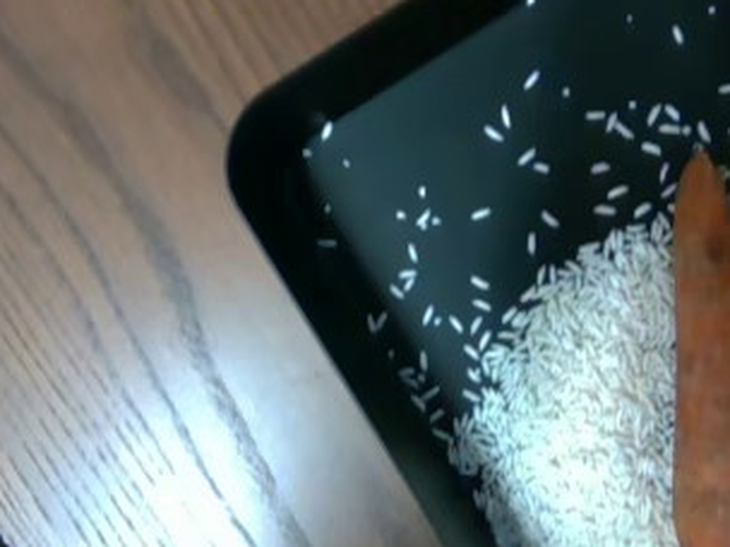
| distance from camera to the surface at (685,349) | 9.3in |
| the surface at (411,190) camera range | 10.3in |
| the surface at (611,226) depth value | 10.0in |
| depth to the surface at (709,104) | 9.9in |
